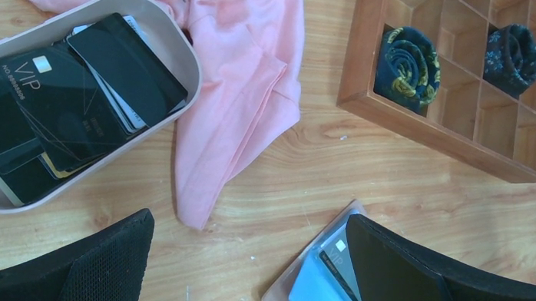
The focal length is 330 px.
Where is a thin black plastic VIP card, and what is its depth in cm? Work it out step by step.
Location: (61, 100)
Opposite edges: (32, 50), (94, 157)
Apparent size = sqrt((94 - 32)^2 + (157 - 50)^2) = 124 px
Real size: about 8.6 cm
Depth = focal length * real size / apparent size = 330 * 8.6 / 124 = 22.9 cm
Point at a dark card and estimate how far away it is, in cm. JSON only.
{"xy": [108, 44], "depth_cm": 25.4}
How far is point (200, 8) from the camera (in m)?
0.26
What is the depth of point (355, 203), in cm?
37.5
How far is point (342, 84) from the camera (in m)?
0.37
